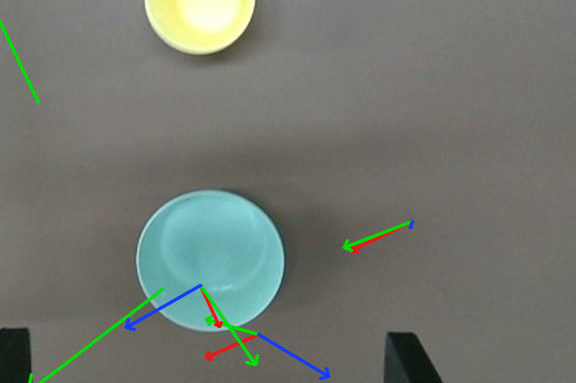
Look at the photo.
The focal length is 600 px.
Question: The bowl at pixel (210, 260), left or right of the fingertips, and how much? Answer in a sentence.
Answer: Relative to the jaws, the side-to-side position of the bowl at pixel (210, 260) is 2.4 centimeters left.

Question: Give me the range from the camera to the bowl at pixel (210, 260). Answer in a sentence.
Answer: The camera depth at the bowl at pixel (210, 260) is 53.3 centimeters.

